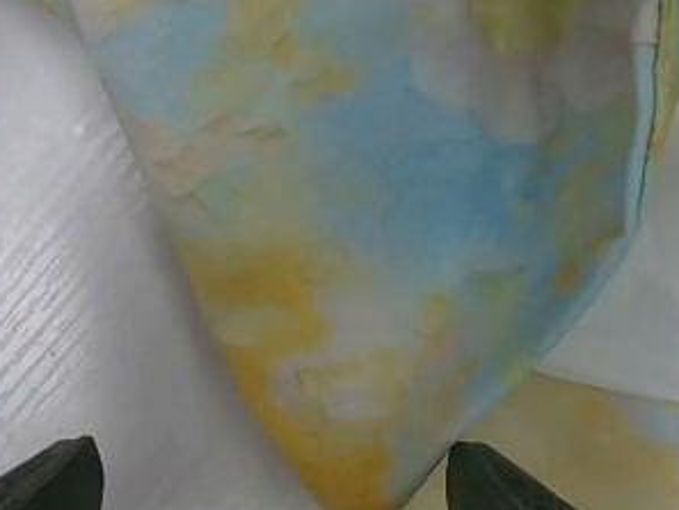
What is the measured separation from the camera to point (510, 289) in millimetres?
166

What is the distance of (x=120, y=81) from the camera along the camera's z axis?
0.515 ft

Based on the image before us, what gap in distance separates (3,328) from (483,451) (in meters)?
0.092

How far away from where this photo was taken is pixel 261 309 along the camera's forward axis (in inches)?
6.46

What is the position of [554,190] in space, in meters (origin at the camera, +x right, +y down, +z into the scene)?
(0.038, -0.011, 0.164)

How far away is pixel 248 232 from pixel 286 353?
0.023 metres

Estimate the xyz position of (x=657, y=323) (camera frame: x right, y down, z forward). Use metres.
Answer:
(0.061, 0.013, 0.173)

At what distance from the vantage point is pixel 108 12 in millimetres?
155

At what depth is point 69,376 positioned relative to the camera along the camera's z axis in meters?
0.167

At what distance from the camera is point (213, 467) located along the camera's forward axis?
173mm

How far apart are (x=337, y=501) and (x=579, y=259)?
6.3 cm

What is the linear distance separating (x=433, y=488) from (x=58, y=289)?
8.2 cm

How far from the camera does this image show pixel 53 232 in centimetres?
16.3

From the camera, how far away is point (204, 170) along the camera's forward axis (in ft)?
0.529

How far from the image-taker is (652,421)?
0.175 meters

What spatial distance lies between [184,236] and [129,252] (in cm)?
1.1

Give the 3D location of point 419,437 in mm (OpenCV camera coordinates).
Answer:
(15, 34, 168)

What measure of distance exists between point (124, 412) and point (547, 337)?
3.21 inches
